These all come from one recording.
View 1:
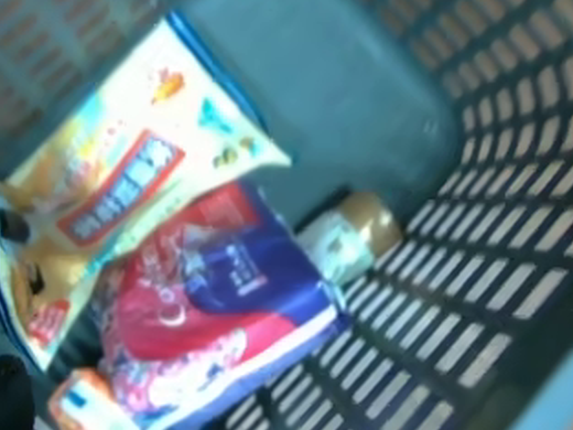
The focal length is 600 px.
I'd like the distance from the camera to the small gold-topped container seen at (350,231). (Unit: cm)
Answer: About 39.8 centimetres
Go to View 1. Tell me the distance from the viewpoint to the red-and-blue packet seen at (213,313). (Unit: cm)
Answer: About 31.5 centimetres
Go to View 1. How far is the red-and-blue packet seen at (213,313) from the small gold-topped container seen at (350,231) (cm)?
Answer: About 12.2 centimetres
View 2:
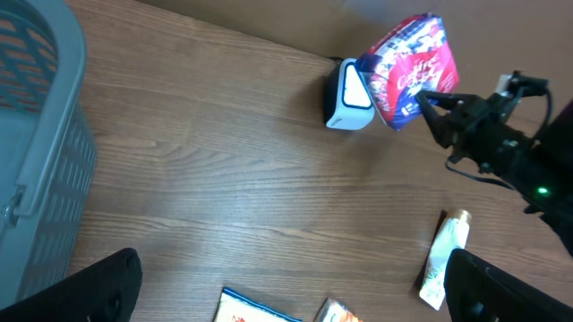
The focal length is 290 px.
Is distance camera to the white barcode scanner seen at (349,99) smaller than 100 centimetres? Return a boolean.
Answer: True
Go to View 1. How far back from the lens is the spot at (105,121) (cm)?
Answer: About 39.8 centimetres
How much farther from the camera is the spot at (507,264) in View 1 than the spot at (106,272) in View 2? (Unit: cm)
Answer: 19.9 centimetres
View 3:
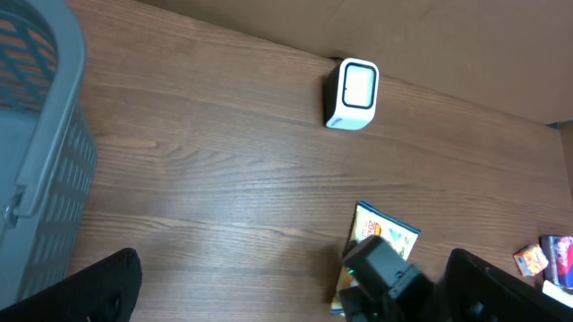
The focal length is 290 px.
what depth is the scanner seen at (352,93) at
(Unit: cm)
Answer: About 55.7 centimetres
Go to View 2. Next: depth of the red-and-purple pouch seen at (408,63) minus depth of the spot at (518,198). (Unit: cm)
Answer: About -37.0 centimetres
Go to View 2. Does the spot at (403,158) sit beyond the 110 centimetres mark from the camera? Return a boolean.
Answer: False
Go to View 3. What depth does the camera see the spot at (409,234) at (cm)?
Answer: About 62.6 centimetres
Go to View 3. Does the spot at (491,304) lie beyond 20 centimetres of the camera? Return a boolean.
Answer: False
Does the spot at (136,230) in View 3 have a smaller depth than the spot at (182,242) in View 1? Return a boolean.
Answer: False
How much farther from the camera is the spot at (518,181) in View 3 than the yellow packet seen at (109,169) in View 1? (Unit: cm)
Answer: 41.1 centimetres
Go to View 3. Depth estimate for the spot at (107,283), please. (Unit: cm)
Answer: About 7.7 centimetres
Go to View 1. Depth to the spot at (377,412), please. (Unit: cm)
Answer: About 27.0 centimetres
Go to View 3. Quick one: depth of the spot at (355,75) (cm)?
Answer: About 55.4 centimetres
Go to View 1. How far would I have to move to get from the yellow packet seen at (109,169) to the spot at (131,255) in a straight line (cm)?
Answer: About 6.3 centimetres
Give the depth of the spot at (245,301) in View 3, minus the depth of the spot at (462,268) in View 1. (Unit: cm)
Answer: 16.8 centimetres
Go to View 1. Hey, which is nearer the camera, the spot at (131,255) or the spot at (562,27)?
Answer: The spot at (562,27)
